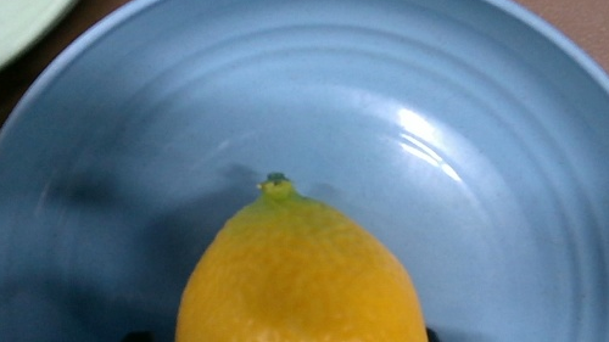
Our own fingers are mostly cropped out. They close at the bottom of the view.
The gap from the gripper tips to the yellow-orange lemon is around 0.085m.
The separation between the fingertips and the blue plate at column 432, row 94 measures 0.098m.
